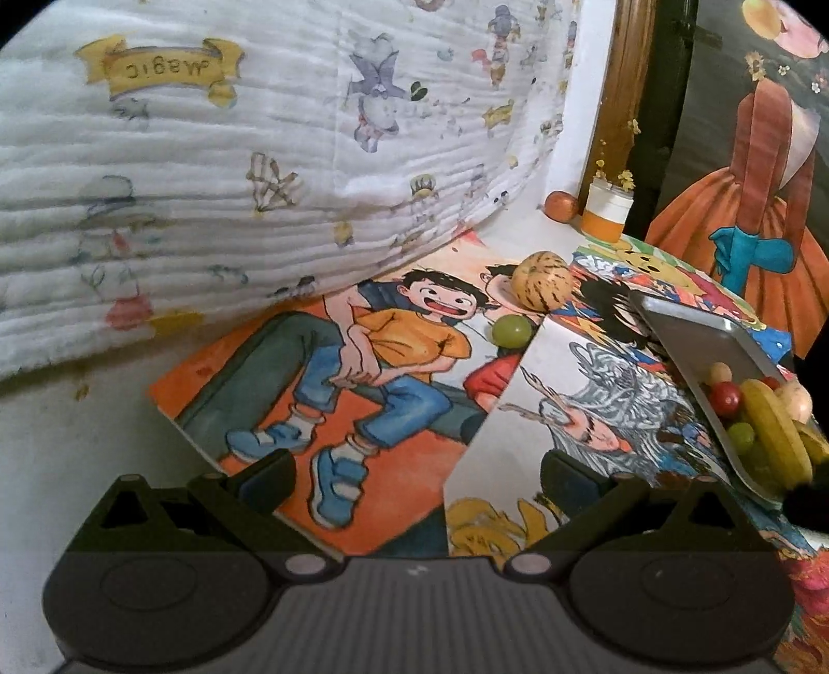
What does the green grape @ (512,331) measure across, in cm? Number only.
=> 3.2
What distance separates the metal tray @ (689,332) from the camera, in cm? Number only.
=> 35.8
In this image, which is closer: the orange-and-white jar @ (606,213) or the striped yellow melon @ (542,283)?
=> striped yellow melon
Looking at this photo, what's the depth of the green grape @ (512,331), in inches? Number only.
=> 10.2
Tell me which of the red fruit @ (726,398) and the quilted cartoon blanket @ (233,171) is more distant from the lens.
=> red fruit
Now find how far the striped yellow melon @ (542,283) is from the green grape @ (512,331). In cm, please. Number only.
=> 6.6
